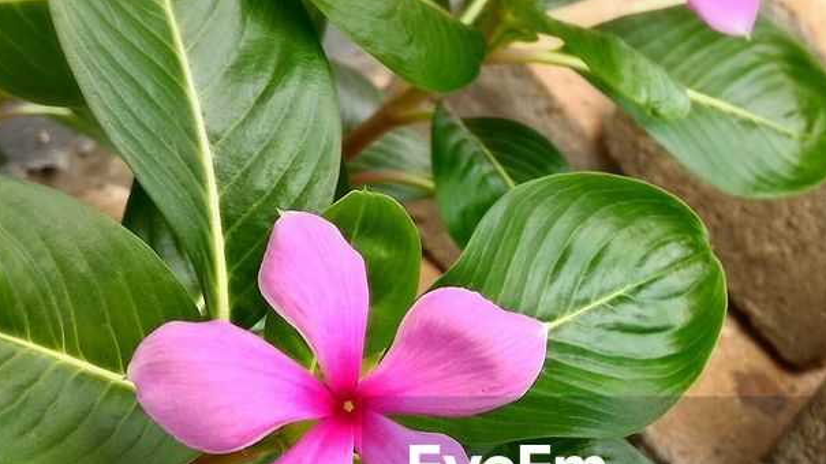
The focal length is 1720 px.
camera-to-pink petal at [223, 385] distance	17 centimeters
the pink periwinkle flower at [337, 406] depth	19 centimeters
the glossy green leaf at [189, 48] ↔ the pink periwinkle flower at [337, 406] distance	5 centimeters
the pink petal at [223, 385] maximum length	2 centimeters
